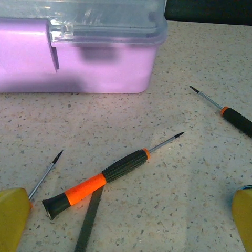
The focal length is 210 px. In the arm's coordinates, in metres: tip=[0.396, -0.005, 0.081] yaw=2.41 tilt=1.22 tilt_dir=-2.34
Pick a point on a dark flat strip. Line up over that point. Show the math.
Dark flat strip: at (90, 215)
Going straight down, the gripper lands at: (121, 239)
Error right in the image ~ -0.024 m
Error up in the image ~ 0.016 m
Image right, in the arm's axes = (cos(yaw), sin(yaw)) = (cos(2.41), sin(2.41)) = (-0.744, 0.668)
Image up, in the arm's axes = (-sin(yaw), cos(yaw)) = (-0.668, -0.744)
Move = error right * image right + error up * image up = -0.024 * (-0.744, 0.668) + 0.016 * (-0.668, -0.744) = (0.007, -0.028) m
New position = tip + move = (0.396, -0.005) + (0.007, -0.028) = (0.403, -0.033) m
Distance to move = sqrt(0.007**2 + (-0.028)**2) = 0.029 m
Lined up to begin with (within 0.02 m)? 0.029 >= 0.02, so no
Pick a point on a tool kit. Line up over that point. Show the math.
Tool kit: at (58, 52)
Going straight down, the gripper lands at: (121, 239)
Error right in the image ~ -0.067 m
Error up in the image ~ 0.142 m
Image right, in the arm's axes = (cos(yaw), sin(yaw)) = (cos(2.41), sin(2.41)) = (-0.744, 0.668)
Image up, in the arm's axes = (-sin(yaw), cos(yaw)) = (-0.668, -0.744)
Move = error right * image right + error up * image up = -0.067 * (-0.744, 0.668) + 0.142 * (-0.668, -0.744) = (-0.045, -0.150) m
New position = tip + move = (0.396, -0.005) + (-0.045, -0.150) = (0.351, -0.155) m
Distance to move = sqrt((-0.045)**2 + (-0.150)**2) = 0.157 m
Lined up to begin with (within 0.02 m)? 0.157 >= 0.02, so no
